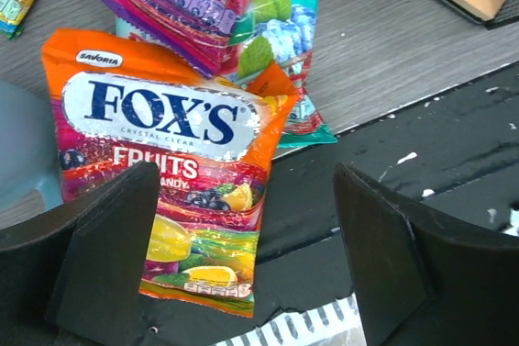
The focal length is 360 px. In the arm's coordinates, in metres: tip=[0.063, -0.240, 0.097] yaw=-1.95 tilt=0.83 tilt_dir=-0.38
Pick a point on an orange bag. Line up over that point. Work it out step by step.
Orange bag: pixel (130, 104)
Going straight down, the gripper lands at: (245, 164)
Error right in the image ≈ -0.056 m
Error up in the image ≈ 0.030 m
Image right, in the arm's axes = (cos(yaw), sin(yaw)) = (cos(-1.95), sin(-1.95)) = (-0.370, -0.929)
Image up, in the arm's axes = (-sin(yaw), cos(yaw)) = (0.929, -0.370)
Move = error right × image right + error up × image up = -0.056 × (-0.370, -0.929) + 0.030 × (0.929, -0.370) = (0.049, 0.041) m
New position = tip + move = (0.063, -0.240) + (0.049, 0.041) = (0.112, -0.199) m
Length of the move = √(0.049² + 0.041²) = 0.064 m
Lined up already (within 0.02 m)? 0.064 ≥ 0.02, so no
